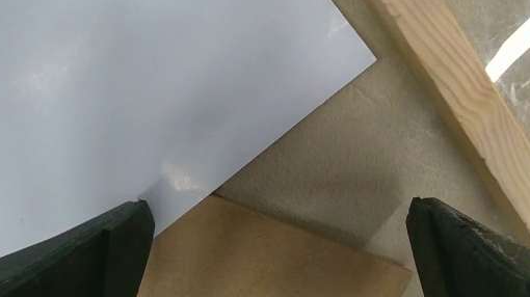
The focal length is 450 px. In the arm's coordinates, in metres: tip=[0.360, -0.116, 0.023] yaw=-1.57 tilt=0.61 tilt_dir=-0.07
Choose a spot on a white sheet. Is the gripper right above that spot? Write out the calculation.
White sheet: at (107, 36)
Where the gripper would land: (282, 198)
Gap right in the image ≈ -0.055 m
Gap up in the image ≈ 0.056 m
Image right, in the arm's axes = (cos(yaw), sin(yaw)) = (cos(-1.57), sin(-1.57)) = (0.001, -1.000)
Image up, in the arm's axes = (-sin(yaw), cos(yaw)) = (1.000, 0.001)
Move = gap right × image right + gap up × image up = -0.055 × (0.001, -1.000) + 0.056 × (1.000, 0.001) = (0.056, 0.055) m
Target = tip + move = (0.360, -0.116) + (0.056, 0.055) = (0.416, -0.061) m
Distance to move = √(0.056² + 0.055²) = 0.078 m
Lined up (within 0.02 m)? 0.078 ≥ 0.02, so no
